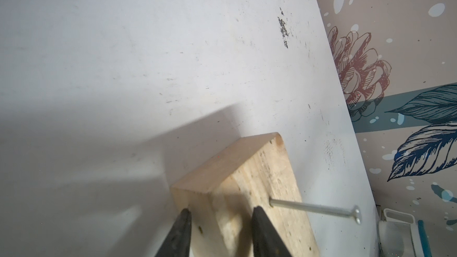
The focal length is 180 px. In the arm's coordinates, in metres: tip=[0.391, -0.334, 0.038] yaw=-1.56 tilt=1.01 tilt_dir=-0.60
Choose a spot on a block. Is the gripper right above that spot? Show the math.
Block: pixel (241, 193)
Where the gripper would land: (220, 215)
Error right in the image ≈ 0.003 m
Error up in the image ≈ 0.011 m
Image right, in the arm's axes = (cos(yaw), sin(yaw)) = (cos(-1.56), sin(-1.56)) = (0.011, -1.000)
Image up, in the arm's axes = (-sin(yaw), cos(yaw)) = (1.000, 0.011)
Move = error right × image right + error up × image up = 0.003 × (0.011, -1.000) + 0.011 × (1.000, 0.011) = (0.011, -0.003) m
New position = tip + move = (0.391, -0.334) + (0.011, -0.003) = (0.402, -0.337) m
Distance to move = √(0.011² + (-0.003)²) = 0.011 m
Lined up (within 0.02 m)? 0.011 < 0.02, so yes
